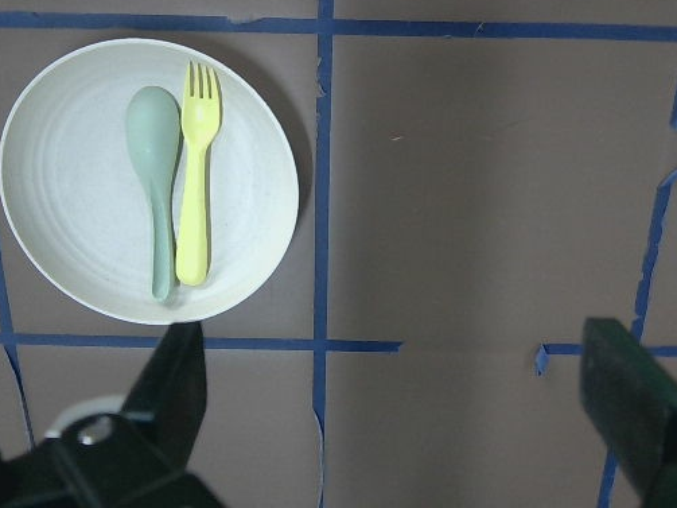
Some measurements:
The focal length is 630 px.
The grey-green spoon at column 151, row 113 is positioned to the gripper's left.
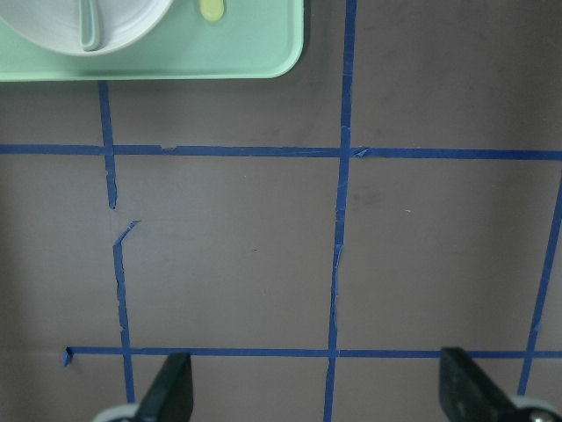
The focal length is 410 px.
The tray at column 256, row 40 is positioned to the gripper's left.
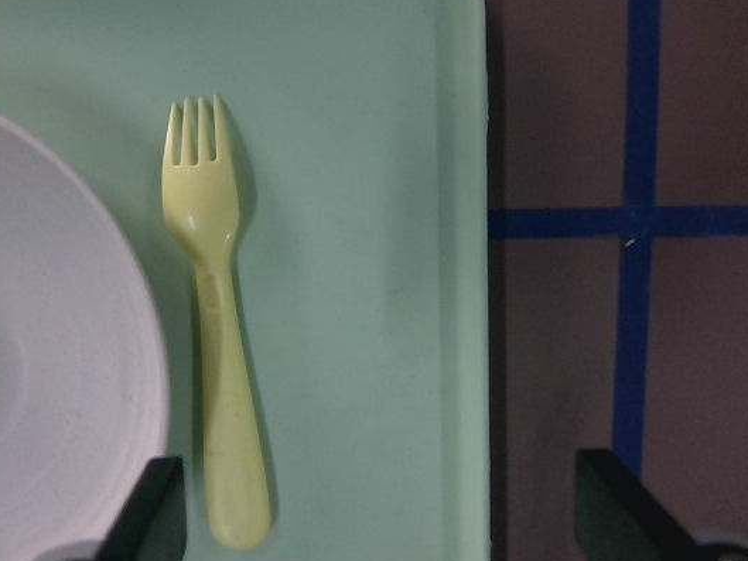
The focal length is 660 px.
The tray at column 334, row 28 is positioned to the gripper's left.
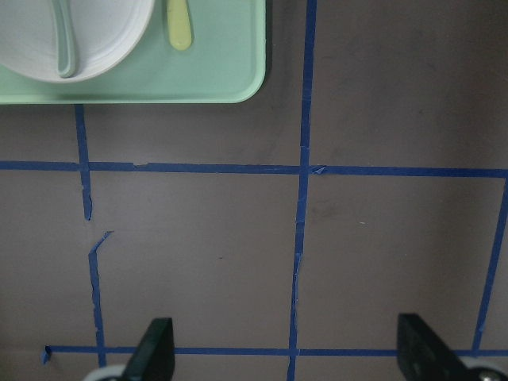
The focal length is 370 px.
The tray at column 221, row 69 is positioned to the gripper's left.
